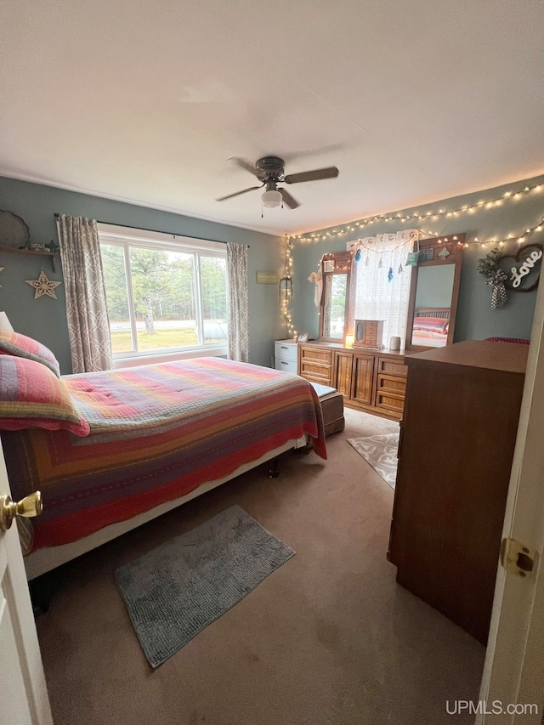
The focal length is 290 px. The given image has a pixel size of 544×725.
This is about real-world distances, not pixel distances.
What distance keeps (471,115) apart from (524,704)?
259 cm

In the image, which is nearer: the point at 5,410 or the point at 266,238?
the point at 5,410

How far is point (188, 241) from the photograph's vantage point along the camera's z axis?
12.7 feet

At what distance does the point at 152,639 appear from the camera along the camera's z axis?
3.92ft

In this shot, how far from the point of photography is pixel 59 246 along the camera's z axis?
2980 mm

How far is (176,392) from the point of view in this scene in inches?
82.0

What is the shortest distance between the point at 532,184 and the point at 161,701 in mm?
4310

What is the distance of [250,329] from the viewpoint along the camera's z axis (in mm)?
4762

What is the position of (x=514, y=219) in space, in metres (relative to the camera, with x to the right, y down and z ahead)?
(2.36, -1.39, 2.83)

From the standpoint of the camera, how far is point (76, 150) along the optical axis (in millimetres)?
2213

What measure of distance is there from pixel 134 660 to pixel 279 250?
494 centimetres

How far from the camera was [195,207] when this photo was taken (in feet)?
11.7

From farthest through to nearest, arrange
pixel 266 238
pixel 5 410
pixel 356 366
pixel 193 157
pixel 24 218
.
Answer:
pixel 266 238 > pixel 356 366 > pixel 24 218 > pixel 193 157 > pixel 5 410

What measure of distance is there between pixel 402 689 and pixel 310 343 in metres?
3.71

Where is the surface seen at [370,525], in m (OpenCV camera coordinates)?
(0.62, 1.03, 1.84)

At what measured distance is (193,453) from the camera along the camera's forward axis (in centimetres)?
166

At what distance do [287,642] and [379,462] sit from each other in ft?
5.41

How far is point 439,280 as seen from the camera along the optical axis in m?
3.37

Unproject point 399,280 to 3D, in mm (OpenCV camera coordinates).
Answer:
(1636, -1051, 3742)

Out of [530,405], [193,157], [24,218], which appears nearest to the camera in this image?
[530,405]

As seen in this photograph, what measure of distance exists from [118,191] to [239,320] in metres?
2.13

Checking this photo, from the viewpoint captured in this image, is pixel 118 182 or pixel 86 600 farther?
pixel 118 182

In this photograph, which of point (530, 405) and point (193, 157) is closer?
point (530, 405)
